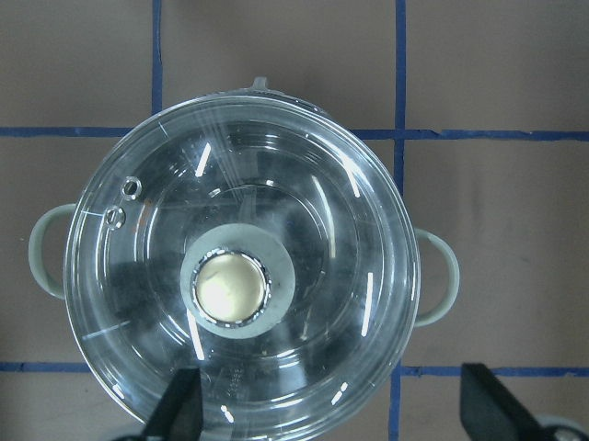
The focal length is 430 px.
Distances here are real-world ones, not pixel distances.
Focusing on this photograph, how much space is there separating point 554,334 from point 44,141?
0.55 m

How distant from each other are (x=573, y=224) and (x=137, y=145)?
412mm

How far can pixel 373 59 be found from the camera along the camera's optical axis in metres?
0.42

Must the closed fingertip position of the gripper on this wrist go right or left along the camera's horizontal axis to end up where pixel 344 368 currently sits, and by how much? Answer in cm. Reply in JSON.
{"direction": "right", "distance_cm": 2.1}

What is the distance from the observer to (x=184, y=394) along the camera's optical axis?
4.95 inches

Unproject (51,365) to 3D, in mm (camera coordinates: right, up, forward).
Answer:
(-255, -152, 434)

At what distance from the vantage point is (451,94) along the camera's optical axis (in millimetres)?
420

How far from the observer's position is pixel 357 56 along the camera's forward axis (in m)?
0.42

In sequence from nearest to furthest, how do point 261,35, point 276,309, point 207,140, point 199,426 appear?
point 199,426 → point 276,309 → point 207,140 → point 261,35

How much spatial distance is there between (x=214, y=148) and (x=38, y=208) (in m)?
0.24

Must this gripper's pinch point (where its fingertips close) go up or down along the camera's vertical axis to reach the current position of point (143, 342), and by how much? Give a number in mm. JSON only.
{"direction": "down", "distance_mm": 30}

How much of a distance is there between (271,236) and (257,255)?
0.98 inches

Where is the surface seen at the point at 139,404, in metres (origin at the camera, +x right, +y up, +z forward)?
(-0.109, -0.128, 0.289)

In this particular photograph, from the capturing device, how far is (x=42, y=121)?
16.59 inches

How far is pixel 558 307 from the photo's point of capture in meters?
0.43

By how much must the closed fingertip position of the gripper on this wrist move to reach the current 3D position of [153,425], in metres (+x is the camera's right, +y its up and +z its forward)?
(-0.049, 0.006, -0.049)

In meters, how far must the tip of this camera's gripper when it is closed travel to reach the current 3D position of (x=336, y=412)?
0.15

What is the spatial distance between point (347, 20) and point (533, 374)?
0.40 metres

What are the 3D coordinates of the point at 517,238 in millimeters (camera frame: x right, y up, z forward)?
(218, -21, 425)

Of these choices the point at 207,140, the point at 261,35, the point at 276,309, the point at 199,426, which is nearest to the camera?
the point at 199,426

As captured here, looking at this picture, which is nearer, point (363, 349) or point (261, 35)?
point (363, 349)

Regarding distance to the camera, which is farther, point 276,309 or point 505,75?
point 505,75

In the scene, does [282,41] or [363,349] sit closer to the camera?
[363,349]

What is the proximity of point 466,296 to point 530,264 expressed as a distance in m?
0.07

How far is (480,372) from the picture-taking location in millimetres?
135

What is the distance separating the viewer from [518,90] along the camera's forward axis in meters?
0.42

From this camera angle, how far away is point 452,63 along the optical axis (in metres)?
0.42
